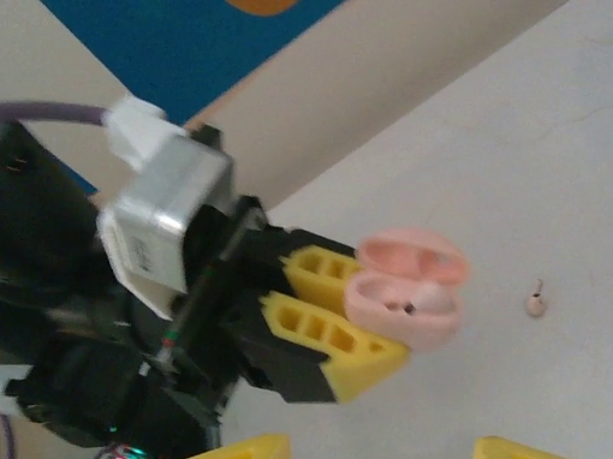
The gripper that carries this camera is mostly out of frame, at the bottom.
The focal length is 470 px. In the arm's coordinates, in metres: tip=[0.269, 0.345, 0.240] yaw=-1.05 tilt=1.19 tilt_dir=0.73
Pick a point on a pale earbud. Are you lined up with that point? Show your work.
Pale earbud: at (536, 302)
Where the gripper would land if lowered straight down: below the image
Offset right in the image ≈ 0.020 m
Offset up in the image ≈ 0.176 m
Image right, in the arm's axes = (cos(yaw), sin(yaw)) = (cos(-1.05), sin(-1.05)) = (0.498, -0.867)
Image up, in the arm's axes = (-sin(yaw), cos(yaw)) = (0.867, 0.498)
Move = offset right * image right + offset up * image up = 0.020 * (0.498, -0.867) + 0.176 * (0.867, 0.498) = (0.163, 0.070) m
Target = tip + move = (0.269, 0.345) + (0.163, 0.070) = (0.432, 0.415) m
Distance to move = sqrt(0.163^2 + 0.070^2) = 0.177 m
Lined up (within 0.02 m)? 0.177 >= 0.02, so no
